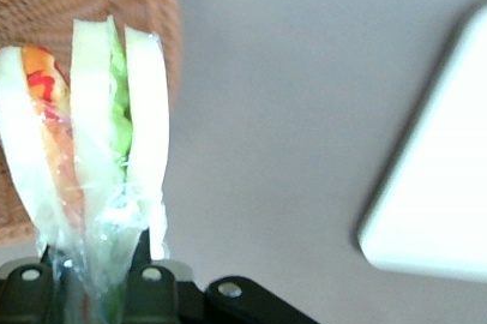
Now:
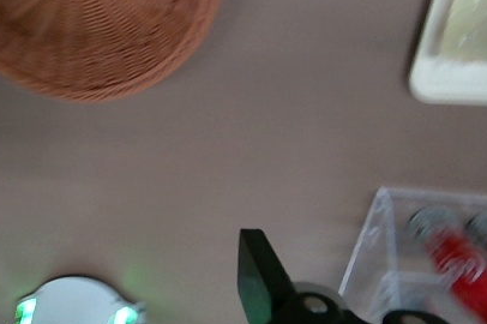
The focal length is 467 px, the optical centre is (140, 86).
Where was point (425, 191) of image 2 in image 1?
out of view
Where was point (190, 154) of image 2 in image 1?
hidden
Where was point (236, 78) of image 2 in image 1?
hidden
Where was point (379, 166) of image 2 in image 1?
out of view
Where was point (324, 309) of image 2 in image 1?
on the gripper
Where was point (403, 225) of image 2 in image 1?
out of view
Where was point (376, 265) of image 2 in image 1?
out of view
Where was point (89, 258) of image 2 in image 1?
out of view
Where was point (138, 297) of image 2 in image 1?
out of view
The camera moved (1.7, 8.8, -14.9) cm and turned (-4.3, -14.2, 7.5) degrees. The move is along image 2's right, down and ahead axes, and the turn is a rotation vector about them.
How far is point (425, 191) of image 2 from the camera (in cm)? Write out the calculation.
In image 1: out of view, so can't triangulate
Depth ~ 60.7 cm
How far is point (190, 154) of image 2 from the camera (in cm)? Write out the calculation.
In image 1: hidden, so can't triangulate
Depth ~ 61.0 cm
